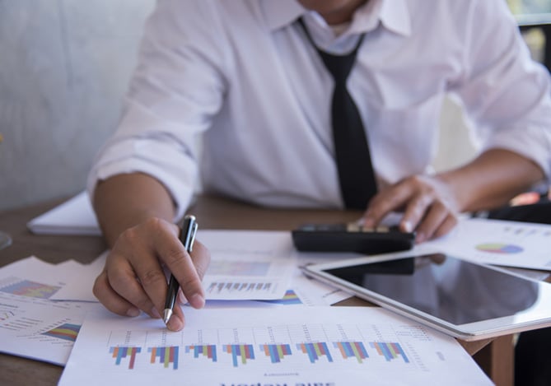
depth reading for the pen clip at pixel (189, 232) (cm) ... 96
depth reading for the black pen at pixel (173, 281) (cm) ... 89
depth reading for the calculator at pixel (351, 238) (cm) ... 109
